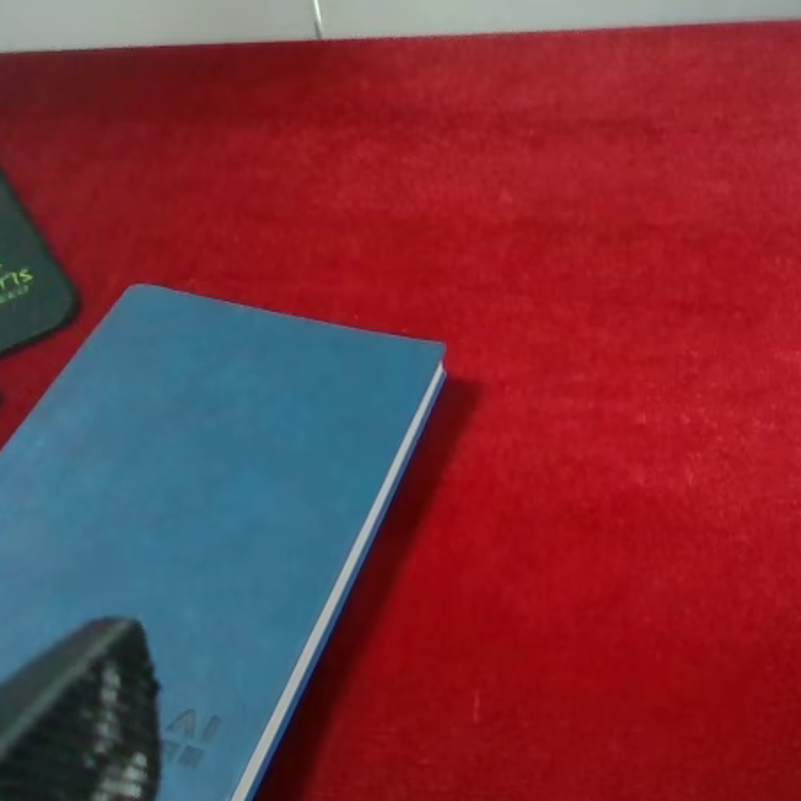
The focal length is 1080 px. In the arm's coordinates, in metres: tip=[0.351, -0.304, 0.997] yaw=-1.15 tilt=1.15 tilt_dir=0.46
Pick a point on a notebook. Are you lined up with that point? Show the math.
Notebook: at (197, 482)
Where the gripper would land, going straight down: below the image
Offset right in the image ≈ -0.141 m
Offset up in the image ≈ 0.210 m
Image right, in the arm's axes = (cos(yaw), sin(yaw)) = (cos(-1.15), sin(-1.15)) = (0.408, -0.913)
Image up, in the arm's axes = (-sin(yaw), cos(yaw)) = (0.913, 0.408)
Move = offset right * image right + offset up * image up = -0.141 * (0.408, -0.913) + 0.210 * (0.913, 0.408) = (0.134, 0.214) m
New position = tip + move = (0.351, -0.304) + (0.134, 0.214) = (0.485, -0.090) m
Length of the move = sqrt(0.134^2 + 0.214^2) = 0.252 m
Lined up (within 0.02 m)? 0.252 >= 0.02, so no
